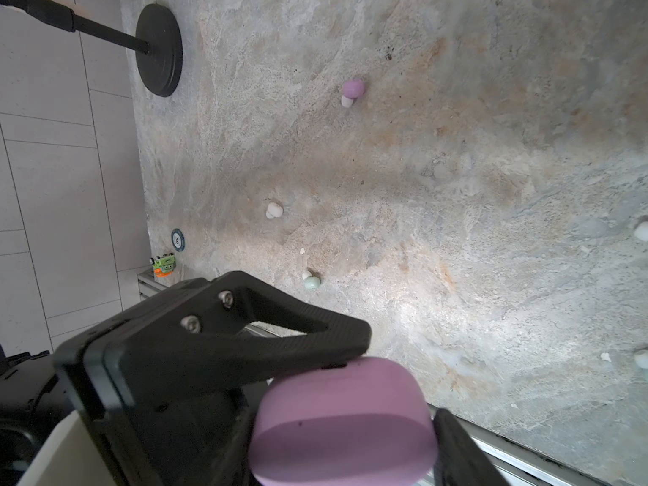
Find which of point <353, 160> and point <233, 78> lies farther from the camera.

Point <233, 78> is more distant.

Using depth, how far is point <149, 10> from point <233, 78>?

Estimated: 7.8 inches.

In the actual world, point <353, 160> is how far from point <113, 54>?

About 23.1 inches apart.

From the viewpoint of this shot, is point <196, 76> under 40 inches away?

yep

